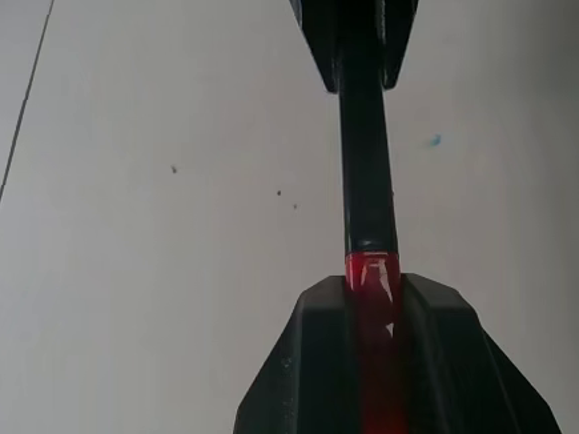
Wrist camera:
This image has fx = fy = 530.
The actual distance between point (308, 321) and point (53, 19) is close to 29.4 cm.
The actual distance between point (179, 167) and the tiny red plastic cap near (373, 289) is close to 13.0 cm.
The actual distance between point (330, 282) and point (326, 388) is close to 2.7 cm.
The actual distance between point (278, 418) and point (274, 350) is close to 1.3 cm.
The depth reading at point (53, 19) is 30.6 cm.
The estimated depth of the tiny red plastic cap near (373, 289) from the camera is 8.8 cm.
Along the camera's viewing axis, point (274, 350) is 7.5 cm out.
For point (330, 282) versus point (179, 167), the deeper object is point (179, 167).
